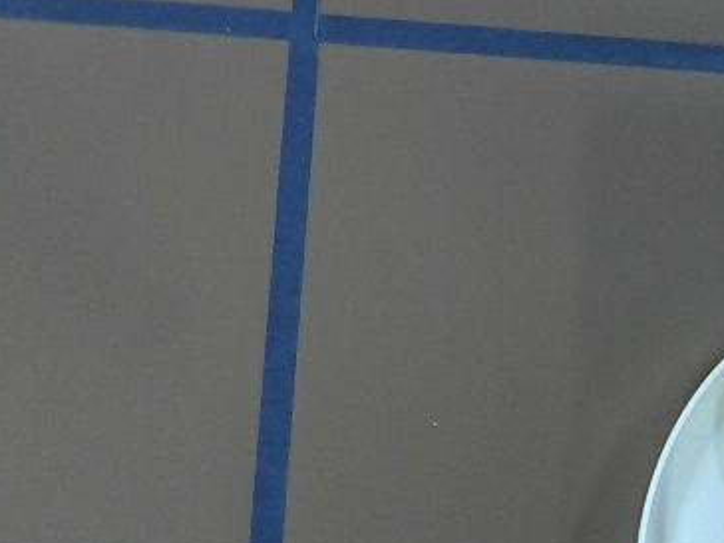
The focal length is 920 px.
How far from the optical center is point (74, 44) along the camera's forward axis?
0.975ft

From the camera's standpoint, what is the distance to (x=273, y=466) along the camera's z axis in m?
0.29

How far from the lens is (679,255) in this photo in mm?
296

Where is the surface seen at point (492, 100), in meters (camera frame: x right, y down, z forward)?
(0.043, -0.056, 0.298)

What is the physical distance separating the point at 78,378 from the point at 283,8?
13.3cm

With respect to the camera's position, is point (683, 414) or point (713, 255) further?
point (713, 255)

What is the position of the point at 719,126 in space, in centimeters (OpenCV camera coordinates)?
(11.9, -4.8, 29.9)

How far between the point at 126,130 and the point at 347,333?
0.10 meters

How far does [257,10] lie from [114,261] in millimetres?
92

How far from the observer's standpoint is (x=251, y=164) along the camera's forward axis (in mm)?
295

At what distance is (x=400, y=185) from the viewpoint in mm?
296

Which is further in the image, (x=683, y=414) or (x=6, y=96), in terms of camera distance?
(x=6, y=96)

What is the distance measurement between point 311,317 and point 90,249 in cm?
7.1

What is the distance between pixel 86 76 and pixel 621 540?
8.79 inches

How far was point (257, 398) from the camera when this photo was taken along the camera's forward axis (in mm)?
290

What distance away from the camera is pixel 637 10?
301mm

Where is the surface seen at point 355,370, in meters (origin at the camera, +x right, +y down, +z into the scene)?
(-0.002, 0.031, 0.291)

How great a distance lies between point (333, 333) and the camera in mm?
292

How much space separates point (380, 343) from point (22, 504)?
4.60 inches

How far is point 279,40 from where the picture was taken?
298 millimetres
